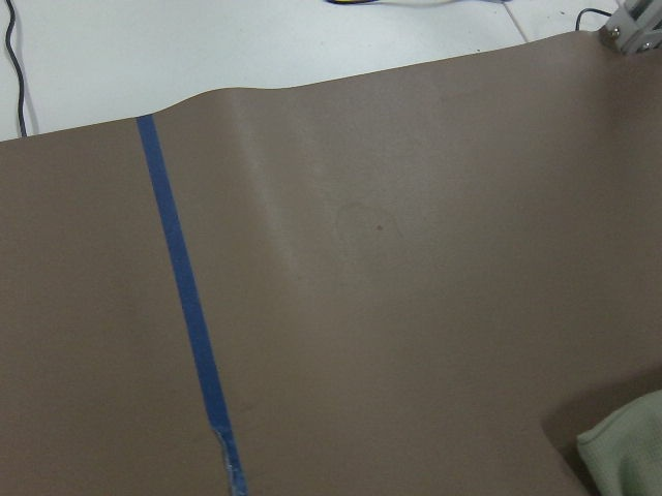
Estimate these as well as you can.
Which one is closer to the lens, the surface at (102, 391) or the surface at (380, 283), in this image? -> The surface at (102, 391), by the look of it.
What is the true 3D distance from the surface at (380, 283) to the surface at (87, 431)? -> That's roughly 17.5 cm.
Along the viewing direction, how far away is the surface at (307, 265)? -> Around 28.9 cm.
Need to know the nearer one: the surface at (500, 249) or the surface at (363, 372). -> Should be the surface at (363, 372).
